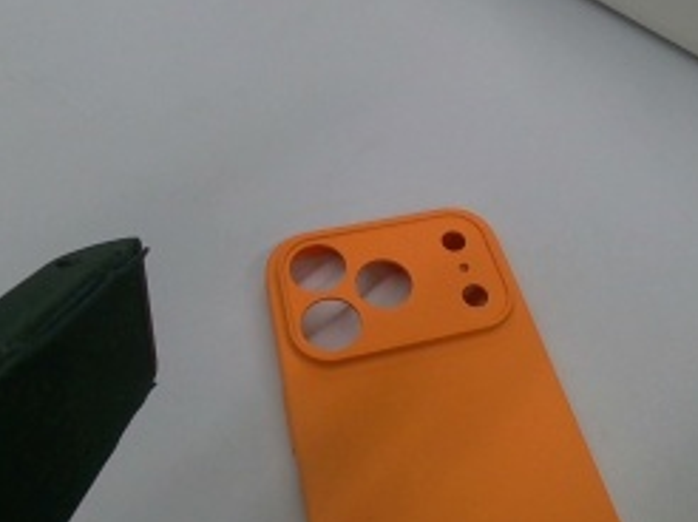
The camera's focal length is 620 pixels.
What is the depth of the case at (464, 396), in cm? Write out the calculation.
Physical span ≈ 7.5 cm
Endpoints: (291, 427), (559, 380)
Apparent span = sqrt((559 - 291)^2 + (427 - 380)^2) = 272 px
Depth = focal length * physical span / apparent span = 620 * 7.5 / 272 = 17.1 cm
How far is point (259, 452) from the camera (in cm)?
16.7
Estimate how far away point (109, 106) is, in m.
0.237
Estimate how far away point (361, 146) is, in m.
0.234
